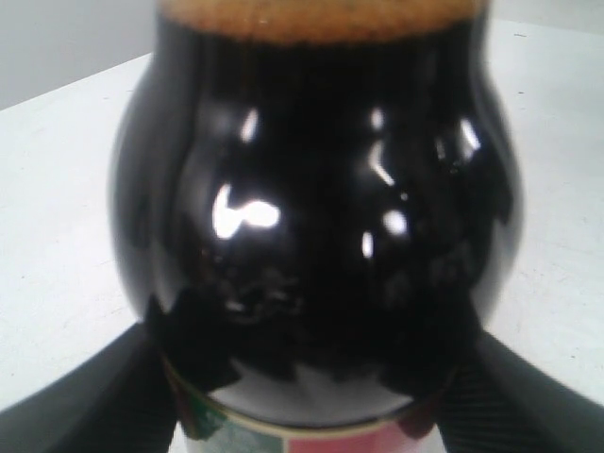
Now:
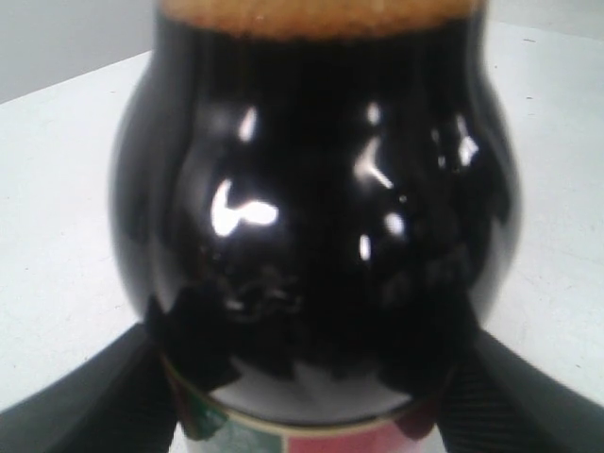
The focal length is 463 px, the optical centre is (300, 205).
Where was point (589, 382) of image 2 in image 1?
[584, 373]
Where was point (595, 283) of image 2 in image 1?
[588, 274]
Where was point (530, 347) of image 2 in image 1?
[525, 340]
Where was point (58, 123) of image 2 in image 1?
[52, 131]
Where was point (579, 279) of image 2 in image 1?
[573, 271]
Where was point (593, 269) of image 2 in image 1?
[586, 260]
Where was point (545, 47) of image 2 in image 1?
[536, 41]
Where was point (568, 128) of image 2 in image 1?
[560, 121]
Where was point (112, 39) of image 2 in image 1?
[105, 45]
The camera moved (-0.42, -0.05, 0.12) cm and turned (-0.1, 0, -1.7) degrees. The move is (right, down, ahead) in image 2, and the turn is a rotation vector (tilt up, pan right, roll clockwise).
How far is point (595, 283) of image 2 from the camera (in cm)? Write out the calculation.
In image 1: (588, 274)
Lens distortion: small
Corrected for the turn = (588, 274) rotated by (0.1, 0, 1.7) degrees = (586, 282)
Shift in x = 586 - 595 = -9 px, too small to triangulate
Depth ≈ 26.2 cm
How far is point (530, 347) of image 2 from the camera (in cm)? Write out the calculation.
In image 1: (525, 340)
Lens distortion: small
Corrected for the turn = (525, 340) rotated by (0.1, 0, 1.7) degrees = (521, 346)
Shift in x = 521 - 530 = -9 px, too small to triangulate
Depth ≈ 23.0 cm
